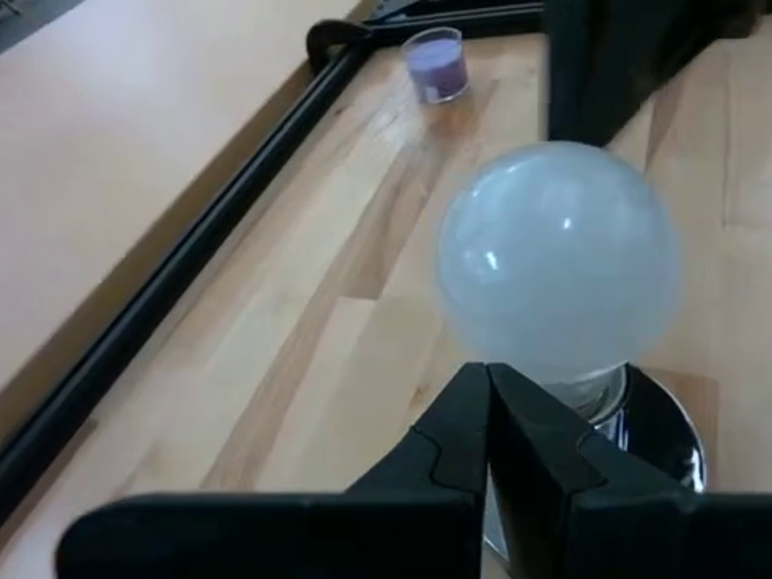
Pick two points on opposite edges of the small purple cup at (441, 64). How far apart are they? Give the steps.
Real size ≈ 4.7 cm
Edge pixels: (408, 71), (463, 60)
Size in pixels = √((463 − 408)² + (71 − 60)²) = 56 px
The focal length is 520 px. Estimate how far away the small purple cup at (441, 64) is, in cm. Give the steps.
Depth = focal length × real size ÷ size in pixels = 520 × 4.7 ÷ 56 = 43.6 cm
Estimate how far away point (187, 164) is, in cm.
46.5
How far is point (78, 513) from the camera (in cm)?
26.7
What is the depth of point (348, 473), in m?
0.25
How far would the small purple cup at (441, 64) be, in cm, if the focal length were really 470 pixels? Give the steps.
Depth = focal length × real size ÷ size in pixels = 470 × 4.7 ÷ 56 = 39.4 cm
